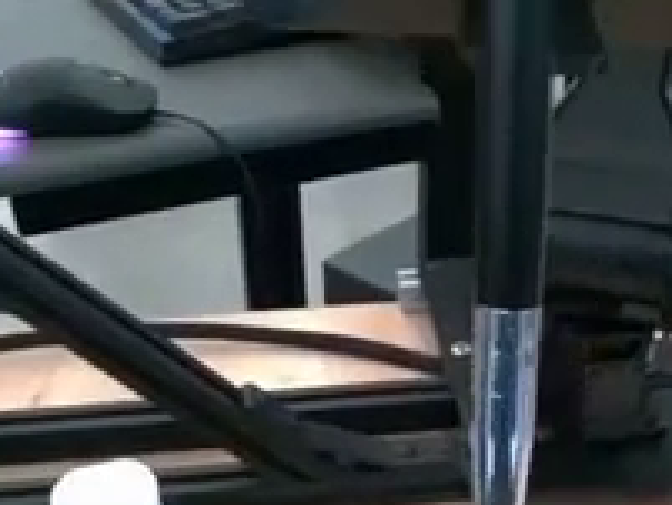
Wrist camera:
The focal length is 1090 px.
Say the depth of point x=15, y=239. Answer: The depth is 43.4 cm.
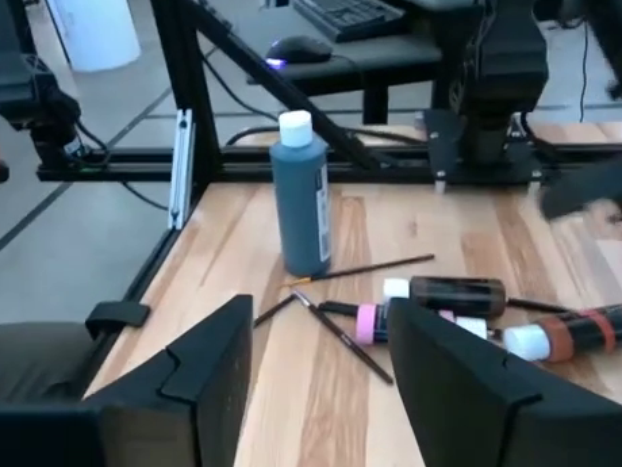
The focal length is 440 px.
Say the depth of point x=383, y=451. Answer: The depth is 30.4 cm.
